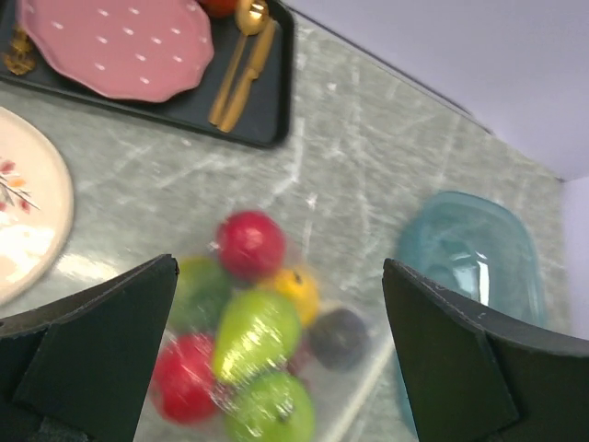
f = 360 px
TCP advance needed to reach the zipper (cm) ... 2.1
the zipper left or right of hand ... right
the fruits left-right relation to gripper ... left
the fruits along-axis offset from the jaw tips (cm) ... 3.6
